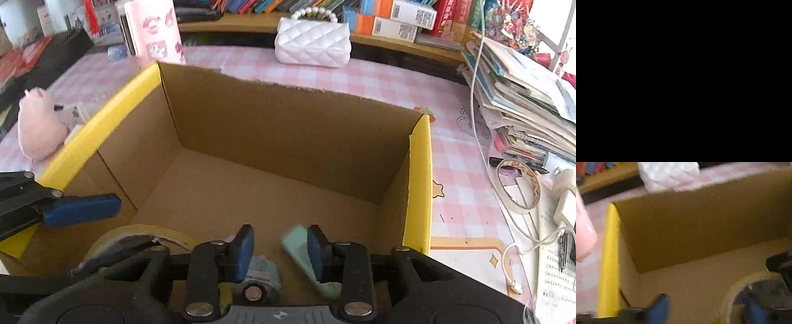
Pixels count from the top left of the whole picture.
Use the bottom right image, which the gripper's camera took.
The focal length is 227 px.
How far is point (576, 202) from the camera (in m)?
0.308
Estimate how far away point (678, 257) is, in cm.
30.6
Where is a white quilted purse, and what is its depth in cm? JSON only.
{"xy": [668, 171], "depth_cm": 46.1}
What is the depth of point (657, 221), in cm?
26.0
